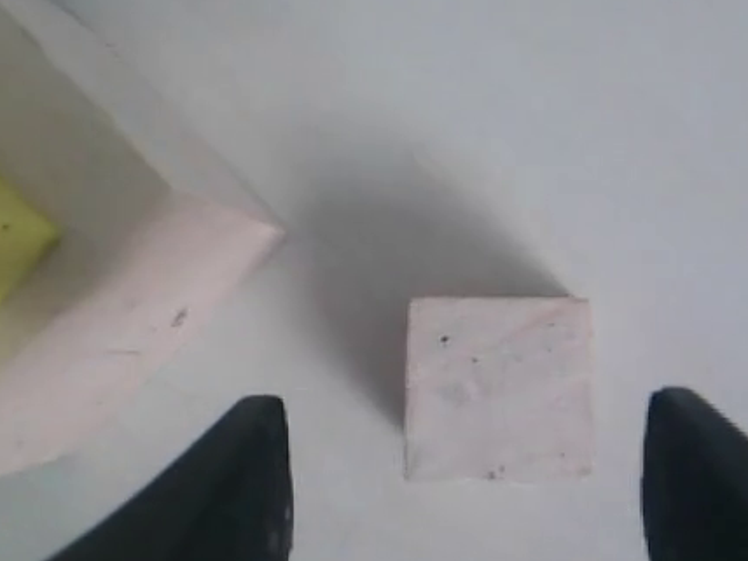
Operator: In the actual world, the small cube @ <497, 367> is how far from the large cube @ <163, 233> in inches?
Robot: 3 inches
Operator: The large cube @ <163, 233> is how far from the camera in inches?
Robot: 6 inches
Operator: Can the hand, opened 3 inches, get around the small cube @ <497, 367>?
Robot: yes
